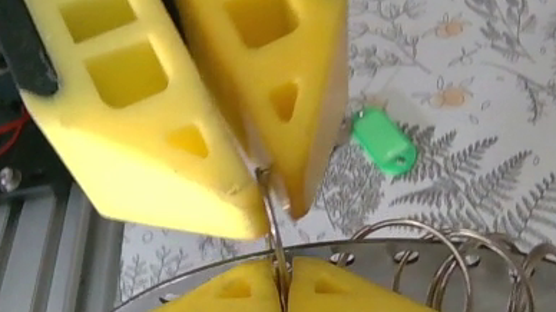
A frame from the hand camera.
### how far do I still have to push forward to be even with the green key
Answer in mm. Reply in plain English.
Approximately 184 millimetres.

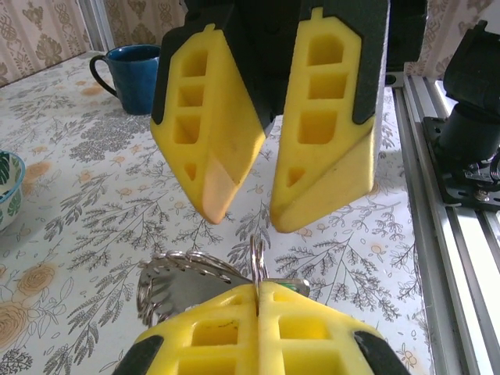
### how far do I still have to push forward to be even with the green-and-white leaf bowl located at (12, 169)
Answer in mm. Reply in plain English.
Approximately 206 millimetres.

